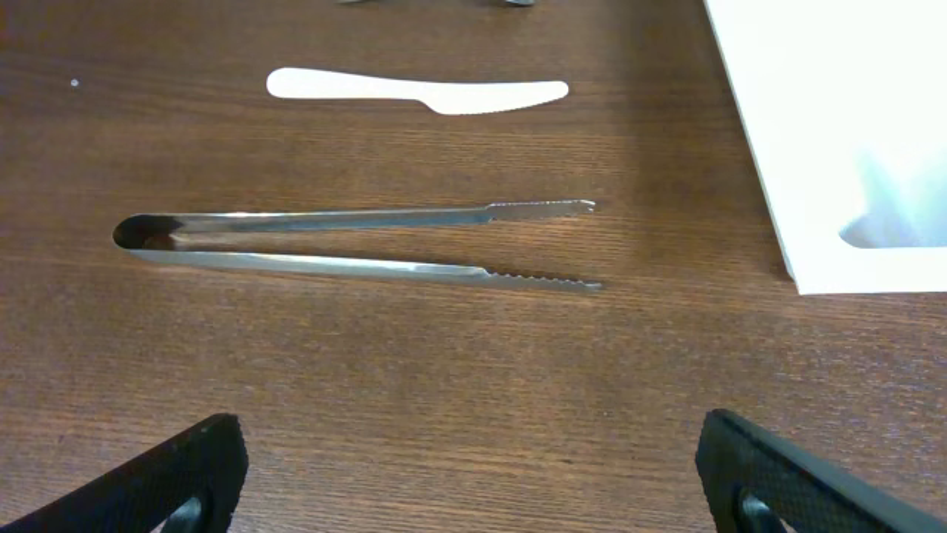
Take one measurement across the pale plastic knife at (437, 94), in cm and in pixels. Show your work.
Actual span ≈ 16.9 cm
Endpoints: (266, 85), (549, 100)
Apparent span = √((549 − 266)² + (100 − 85)²) = 283 px
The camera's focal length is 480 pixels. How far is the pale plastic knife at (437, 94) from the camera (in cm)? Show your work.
Distance from the camera = focal length × actual span ÷ apparent span = 480 × 16.9 ÷ 283 = 28.7 cm
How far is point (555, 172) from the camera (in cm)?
23.8
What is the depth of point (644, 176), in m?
0.23
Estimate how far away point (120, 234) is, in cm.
24.5
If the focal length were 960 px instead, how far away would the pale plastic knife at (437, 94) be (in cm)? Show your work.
Distance from the camera = focal length × actual span ÷ apparent span = 960 × 16.9 ÷ 283 = 57.3 cm
